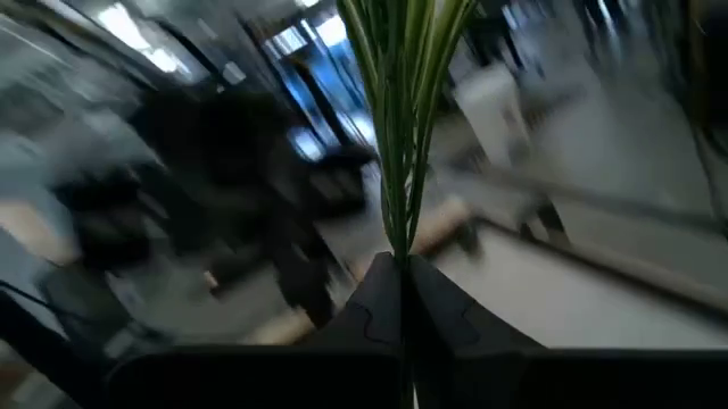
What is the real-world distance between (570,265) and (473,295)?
0.153 metres

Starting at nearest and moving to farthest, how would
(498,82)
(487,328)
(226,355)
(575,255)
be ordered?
(226,355) < (487,328) < (575,255) < (498,82)

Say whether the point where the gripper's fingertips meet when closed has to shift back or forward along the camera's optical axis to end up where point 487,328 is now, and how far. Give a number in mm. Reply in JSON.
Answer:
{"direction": "back", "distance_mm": 46}

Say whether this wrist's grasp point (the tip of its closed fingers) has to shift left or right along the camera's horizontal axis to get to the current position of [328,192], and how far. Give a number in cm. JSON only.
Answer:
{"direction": "left", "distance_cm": 4.0}

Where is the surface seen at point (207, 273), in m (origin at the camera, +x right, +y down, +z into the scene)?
(-0.502, 0.210, 1.153)

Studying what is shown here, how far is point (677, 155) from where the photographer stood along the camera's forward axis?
200.1 centimetres

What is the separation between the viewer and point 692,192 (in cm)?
171.7

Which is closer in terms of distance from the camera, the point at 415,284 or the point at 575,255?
the point at 415,284

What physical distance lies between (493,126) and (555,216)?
2596mm

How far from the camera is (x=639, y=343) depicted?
1.334ft

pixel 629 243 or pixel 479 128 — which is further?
pixel 479 128

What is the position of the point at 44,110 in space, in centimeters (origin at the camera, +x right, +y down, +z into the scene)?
(-309.8, -92.2, 349.7)

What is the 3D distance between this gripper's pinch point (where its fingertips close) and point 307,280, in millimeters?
562

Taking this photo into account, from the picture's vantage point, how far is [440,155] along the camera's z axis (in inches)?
158.83

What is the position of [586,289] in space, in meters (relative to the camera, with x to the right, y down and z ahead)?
(0.302, 0.114, 0.503)

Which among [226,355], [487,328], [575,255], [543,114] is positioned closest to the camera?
[226,355]

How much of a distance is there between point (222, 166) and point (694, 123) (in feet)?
8.941

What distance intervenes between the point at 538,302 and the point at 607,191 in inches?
74.15

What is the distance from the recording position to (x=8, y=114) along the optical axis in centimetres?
353.1

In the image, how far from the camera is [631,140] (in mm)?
2366

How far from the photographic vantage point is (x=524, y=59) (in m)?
4.410

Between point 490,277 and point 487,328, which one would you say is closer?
point 487,328

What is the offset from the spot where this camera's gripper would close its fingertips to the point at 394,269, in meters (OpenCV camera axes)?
(-0.004, -0.003, -0.016)

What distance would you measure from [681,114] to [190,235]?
3.040 m

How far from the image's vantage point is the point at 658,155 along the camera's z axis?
6.850ft

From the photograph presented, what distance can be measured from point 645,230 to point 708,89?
870 millimetres

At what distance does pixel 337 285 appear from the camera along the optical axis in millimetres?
791
